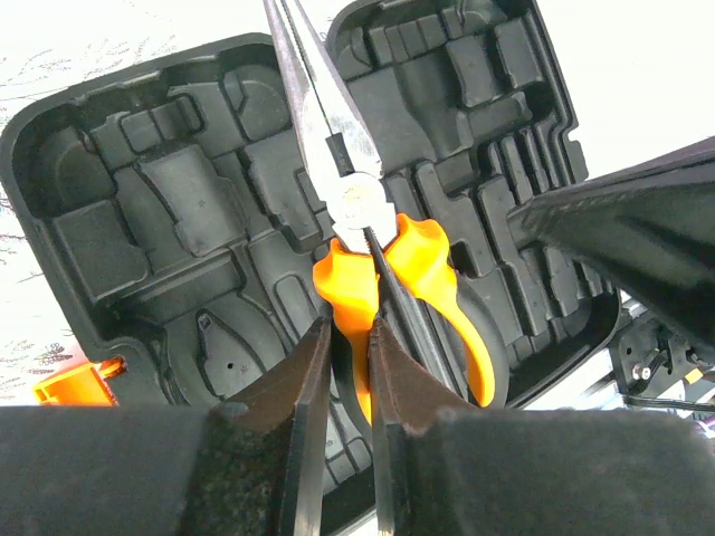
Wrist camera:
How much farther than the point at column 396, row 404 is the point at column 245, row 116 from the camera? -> roughly 149 mm
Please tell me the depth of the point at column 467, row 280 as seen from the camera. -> roughly 271 mm
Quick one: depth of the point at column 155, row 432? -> roughly 33 mm
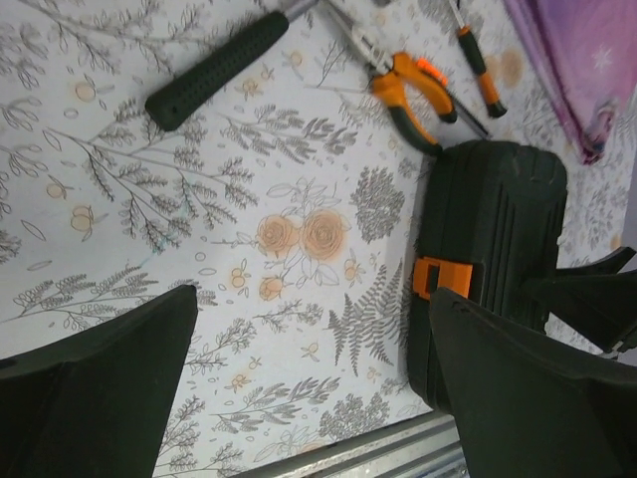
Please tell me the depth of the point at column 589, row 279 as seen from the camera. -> roughly 322 mm
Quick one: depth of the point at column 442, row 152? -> roughly 340 mm
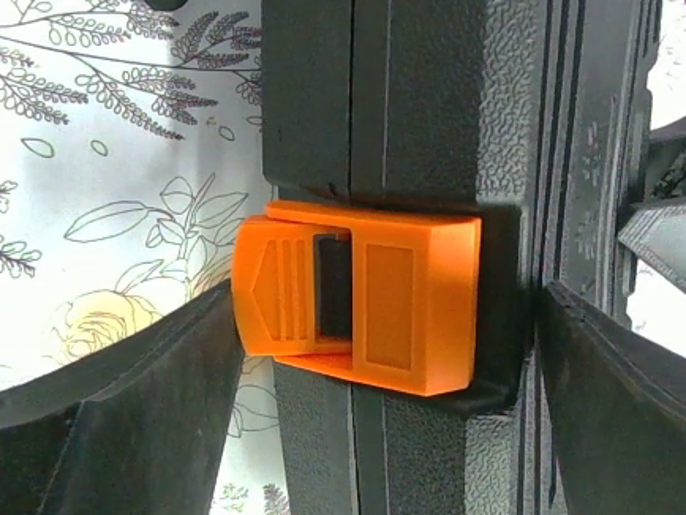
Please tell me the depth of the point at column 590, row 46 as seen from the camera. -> roughly 148 mm
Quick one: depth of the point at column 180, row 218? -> roughly 168 mm
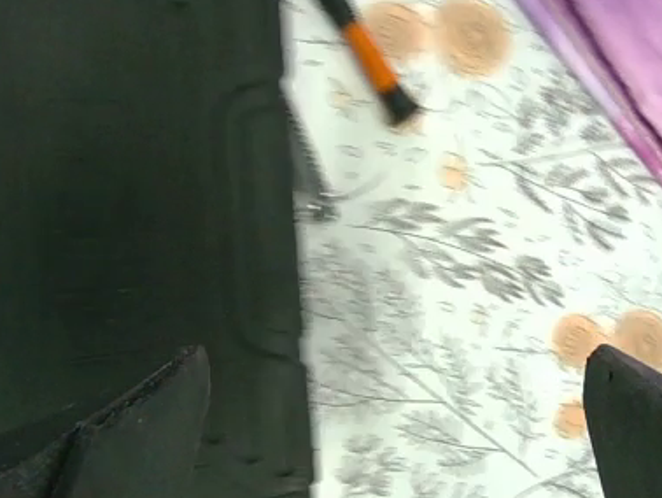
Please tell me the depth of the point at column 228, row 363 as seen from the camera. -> roughly 226 mm
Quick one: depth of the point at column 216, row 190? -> roughly 227 mm
